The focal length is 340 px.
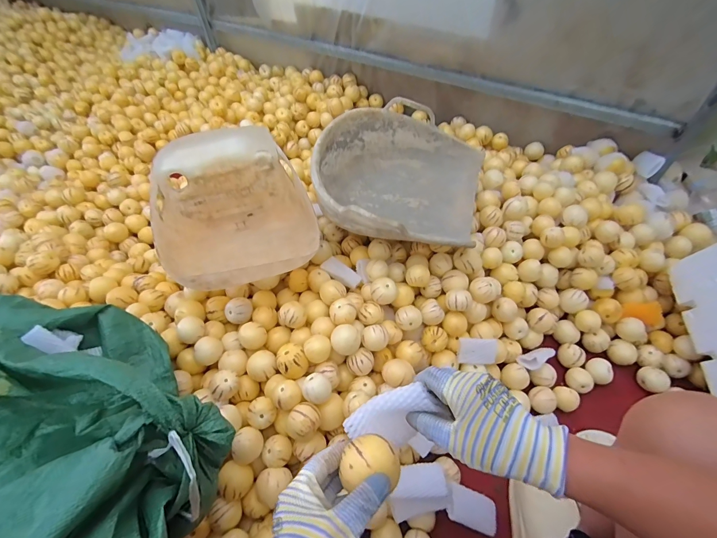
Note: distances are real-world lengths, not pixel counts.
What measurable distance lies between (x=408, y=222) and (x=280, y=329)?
1.332 feet

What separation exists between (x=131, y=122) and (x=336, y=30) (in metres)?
0.925

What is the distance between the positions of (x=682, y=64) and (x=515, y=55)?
41.6cm

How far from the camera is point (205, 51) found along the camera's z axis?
176.1 cm

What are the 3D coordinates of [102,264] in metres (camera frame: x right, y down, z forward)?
(-0.716, -0.014, 0.947)

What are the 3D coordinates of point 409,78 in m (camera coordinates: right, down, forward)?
(0.197, -0.729, 1.296)

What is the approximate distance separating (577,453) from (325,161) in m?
0.811

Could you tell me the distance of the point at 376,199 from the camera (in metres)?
0.921

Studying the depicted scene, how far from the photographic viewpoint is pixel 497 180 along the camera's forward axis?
0.991m

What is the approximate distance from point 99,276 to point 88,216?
365mm

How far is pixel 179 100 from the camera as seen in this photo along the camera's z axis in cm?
152.5

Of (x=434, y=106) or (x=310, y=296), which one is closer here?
(x=310, y=296)

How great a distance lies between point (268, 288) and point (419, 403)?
1.823ft

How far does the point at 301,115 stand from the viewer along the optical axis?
137.0 cm

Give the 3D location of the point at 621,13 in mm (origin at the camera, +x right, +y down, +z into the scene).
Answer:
(684, -663, 879)

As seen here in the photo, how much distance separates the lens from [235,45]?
1.723 metres

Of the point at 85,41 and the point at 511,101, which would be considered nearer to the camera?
the point at 511,101

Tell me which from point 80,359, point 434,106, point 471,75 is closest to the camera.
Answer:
point 80,359

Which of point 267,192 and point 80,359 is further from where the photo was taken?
point 267,192

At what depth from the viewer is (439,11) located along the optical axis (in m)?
1.100

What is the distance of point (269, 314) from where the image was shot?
0.768 meters

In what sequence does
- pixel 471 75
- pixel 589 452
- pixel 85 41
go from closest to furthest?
pixel 589 452
pixel 471 75
pixel 85 41

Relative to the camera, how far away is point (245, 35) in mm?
1642
